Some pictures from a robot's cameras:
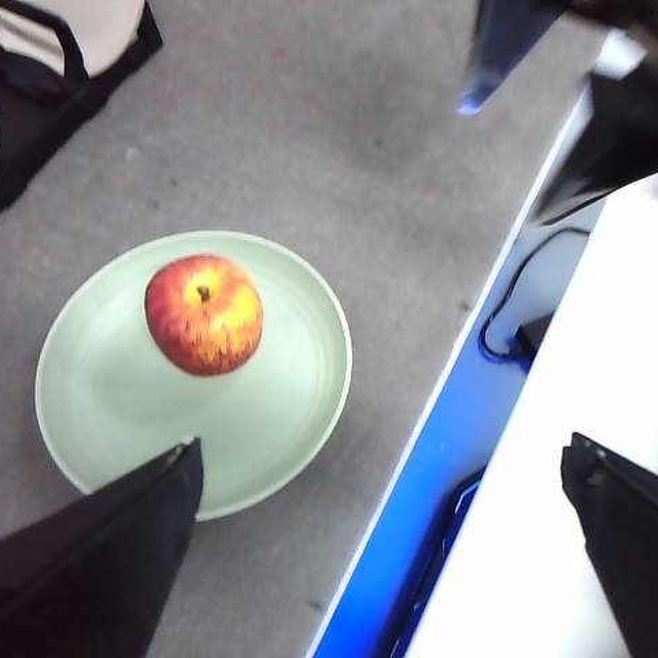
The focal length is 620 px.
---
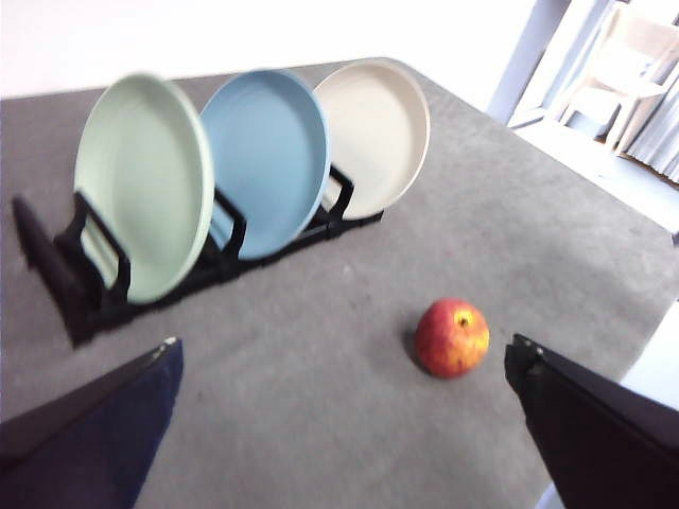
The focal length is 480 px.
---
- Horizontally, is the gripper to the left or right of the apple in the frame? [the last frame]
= left
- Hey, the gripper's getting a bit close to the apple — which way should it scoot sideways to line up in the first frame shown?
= left
